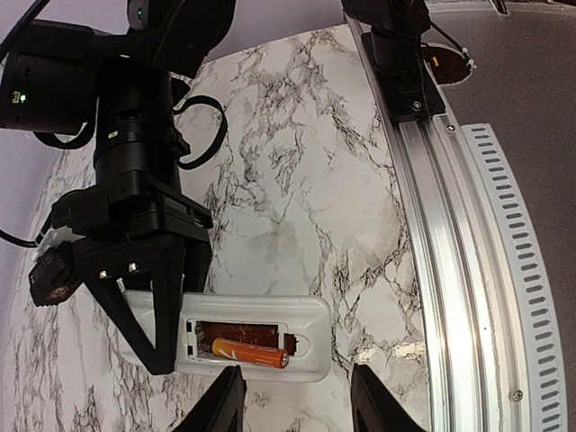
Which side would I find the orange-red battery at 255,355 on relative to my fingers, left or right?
left
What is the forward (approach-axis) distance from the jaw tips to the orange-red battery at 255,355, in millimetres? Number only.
41
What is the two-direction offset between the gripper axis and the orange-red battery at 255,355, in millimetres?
21 left; 35 down
